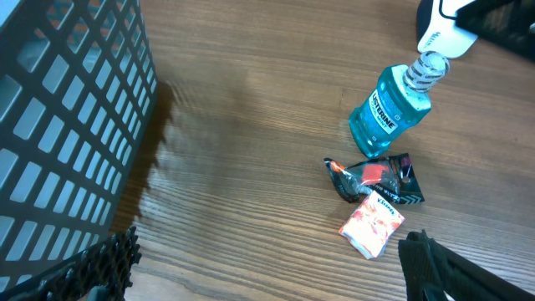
Quick check: the mouthwash bottle at (396, 105) wider than 3.9 centimetres? Return JSON.
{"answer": true}

From where the camera stands, is the packet at (383, 175) or the mouthwash bottle at (396, 105) closer? Return JSON.
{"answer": "mouthwash bottle"}

